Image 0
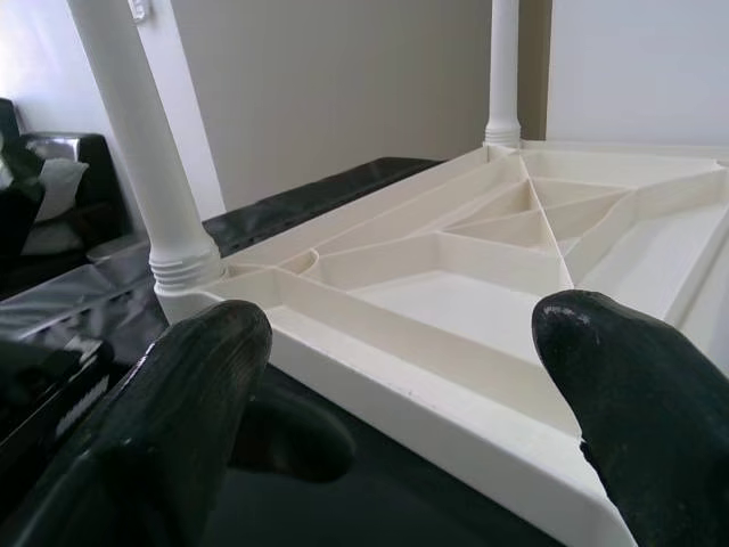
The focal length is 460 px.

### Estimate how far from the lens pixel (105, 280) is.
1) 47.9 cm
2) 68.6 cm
1

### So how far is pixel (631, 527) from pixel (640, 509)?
0.5 cm.

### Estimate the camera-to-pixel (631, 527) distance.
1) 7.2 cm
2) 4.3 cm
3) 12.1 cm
1

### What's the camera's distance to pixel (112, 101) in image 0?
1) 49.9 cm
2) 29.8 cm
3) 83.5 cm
2

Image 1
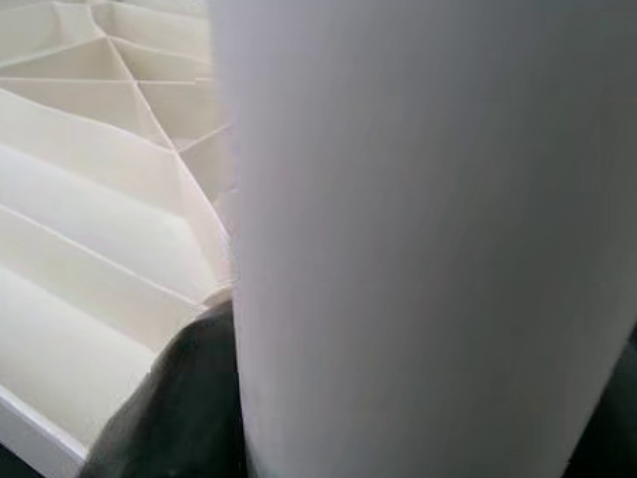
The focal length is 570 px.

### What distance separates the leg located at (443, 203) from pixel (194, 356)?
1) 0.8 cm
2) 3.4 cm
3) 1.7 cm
2

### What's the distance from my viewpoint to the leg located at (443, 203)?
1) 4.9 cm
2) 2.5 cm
1

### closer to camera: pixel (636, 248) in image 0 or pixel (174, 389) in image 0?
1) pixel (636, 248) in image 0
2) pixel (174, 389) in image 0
2

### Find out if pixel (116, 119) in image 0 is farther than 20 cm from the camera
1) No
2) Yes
2

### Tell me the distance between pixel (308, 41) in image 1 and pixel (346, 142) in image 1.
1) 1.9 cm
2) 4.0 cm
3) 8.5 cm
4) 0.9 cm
4

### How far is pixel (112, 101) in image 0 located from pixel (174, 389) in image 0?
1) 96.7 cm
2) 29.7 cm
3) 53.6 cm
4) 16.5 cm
2

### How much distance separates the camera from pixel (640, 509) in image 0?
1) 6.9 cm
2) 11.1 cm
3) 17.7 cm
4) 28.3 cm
1

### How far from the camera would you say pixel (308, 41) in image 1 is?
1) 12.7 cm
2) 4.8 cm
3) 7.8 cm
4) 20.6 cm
2

